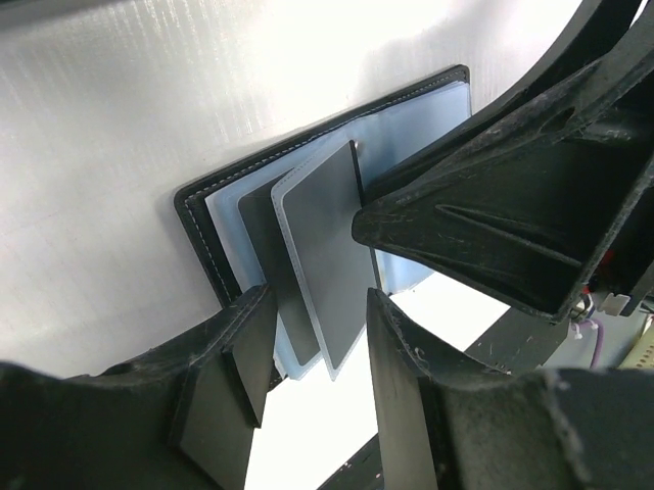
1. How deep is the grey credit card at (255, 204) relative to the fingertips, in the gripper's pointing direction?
18 mm
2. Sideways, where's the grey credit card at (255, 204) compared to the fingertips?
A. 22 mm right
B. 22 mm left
B
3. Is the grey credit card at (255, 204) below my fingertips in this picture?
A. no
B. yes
A
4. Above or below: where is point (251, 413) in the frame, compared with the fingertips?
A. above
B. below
B
